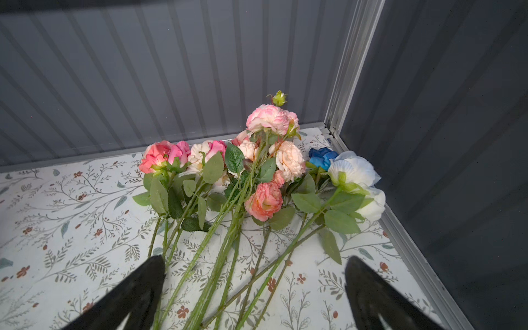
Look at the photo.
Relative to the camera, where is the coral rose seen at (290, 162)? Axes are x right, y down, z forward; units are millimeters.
(58, 0, 312)
